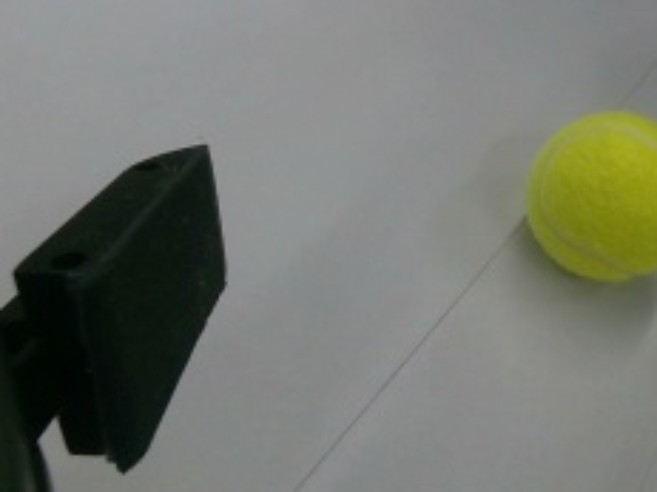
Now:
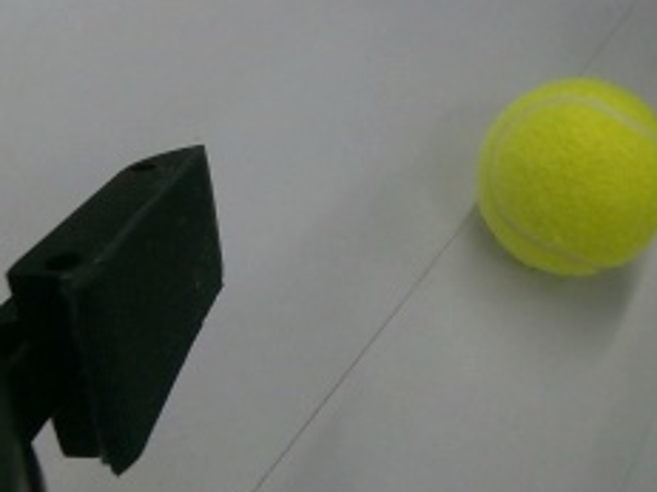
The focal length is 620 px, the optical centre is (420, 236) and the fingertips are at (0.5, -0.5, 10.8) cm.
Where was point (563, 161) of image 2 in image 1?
[604, 178]
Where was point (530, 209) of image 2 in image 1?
[574, 218]
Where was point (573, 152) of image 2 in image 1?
[612, 171]
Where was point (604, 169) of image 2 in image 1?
[639, 186]
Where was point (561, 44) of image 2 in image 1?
[599, 85]
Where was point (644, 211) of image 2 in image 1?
out of view
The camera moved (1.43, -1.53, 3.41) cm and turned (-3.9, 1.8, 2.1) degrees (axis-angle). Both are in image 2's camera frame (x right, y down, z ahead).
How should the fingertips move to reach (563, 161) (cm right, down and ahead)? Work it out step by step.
In image 1: (604, 178)
Lens distortion: small
Without the rotation = (604, 178) rotated by (3.9, -1.8, -2.1) degrees = (582, 129)
Parallax in y = 129 − 161 = -32 px
Pixels from centre = 129 − 236 = -107 px
Depth = (focal length × move down − pixels from centre × move ahead) / parallax = (620 × (-1.53) − (-107) × 3.41) / (-32) = (-948.6 − (-364.87)) / (-32) = -583.73 / (-32) = 18.2 cm
Right of the camera = (x − centre x) × depth / focal length = (563 − 420) × 18.2 / 620 = 4.2 cm
Down from the camera = (y − centre y) × depth / focal length = (161 − 236) × 18.2 / 620 = -2.2 cm
From the fingertips = (right, down, depth) − fingertips = (4.2, -2.2, 18.2) − (0.5, -0.5, 10.8) = (3.7, -1.7, 7.4) cm
Between the fingers? no
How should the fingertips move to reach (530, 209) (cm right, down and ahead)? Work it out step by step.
In image 1: (574, 218)
Lens distortion: small
Without the rotation = (574, 218) rotated by (3.9, -1.8, -2.1) degrees = (553, 171)
Parallax in y = 171 − 209 = -38 px
Pixels from centre = 171 − 236 = -65 px
Depth = (focal length × move down − pixels from centre × move ahead) / parallax = (620 × (-1.53) − (-65) × 3.41) / (-38) = (-948.6 − (-221.65)) / (-38) = -726.95 / (-38) = 19.1 cm
Right of the camera = (x − centre x) × depth / focal length = (530 − 420) × 19.1 / 620 = 3.4 cm
Down from the camera = (y − centre y) × depth / focal length = (209 − 236) × 19.1 / 620 = -0.8 cm
From the fingertips = (right, down, depth) − fingertips = (3.4, -0.8, 19.1) − (0.5, -0.5, 10.8) = (2.9, -0.3, 8.3) cm
Between the fingers? no
